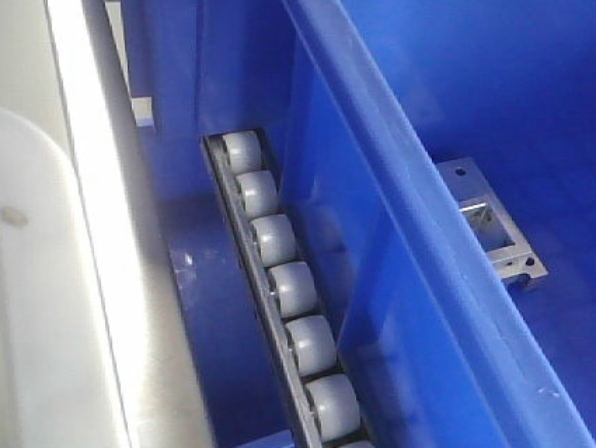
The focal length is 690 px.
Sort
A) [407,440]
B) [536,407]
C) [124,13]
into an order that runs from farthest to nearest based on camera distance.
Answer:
[124,13] > [407,440] > [536,407]

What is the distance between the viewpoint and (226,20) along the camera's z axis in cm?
39.3

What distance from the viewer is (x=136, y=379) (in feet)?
1.079

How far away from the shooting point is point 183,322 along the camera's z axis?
35.8 cm

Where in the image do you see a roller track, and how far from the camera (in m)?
(303,337), 0.398 m

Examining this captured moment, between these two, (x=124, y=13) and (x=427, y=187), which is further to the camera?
(x=124, y=13)

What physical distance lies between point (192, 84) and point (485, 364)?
29.8 centimetres

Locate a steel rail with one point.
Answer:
(94, 209)

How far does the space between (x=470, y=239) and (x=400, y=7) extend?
0.633 ft

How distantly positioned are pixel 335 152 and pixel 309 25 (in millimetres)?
66

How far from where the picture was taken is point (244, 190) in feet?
1.519

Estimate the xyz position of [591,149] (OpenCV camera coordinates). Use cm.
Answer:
(22.0, -5.6, 50.8)

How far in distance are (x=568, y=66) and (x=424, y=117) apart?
95mm

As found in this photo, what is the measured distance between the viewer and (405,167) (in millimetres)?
238

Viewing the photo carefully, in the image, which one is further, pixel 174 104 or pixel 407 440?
pixel 174 104

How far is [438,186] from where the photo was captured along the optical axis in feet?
0.739

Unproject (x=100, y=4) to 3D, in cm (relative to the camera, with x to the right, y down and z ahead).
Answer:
(-13.8, -15.4, 48.9)

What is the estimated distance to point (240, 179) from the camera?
1.540ft

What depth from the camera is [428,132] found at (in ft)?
1.422
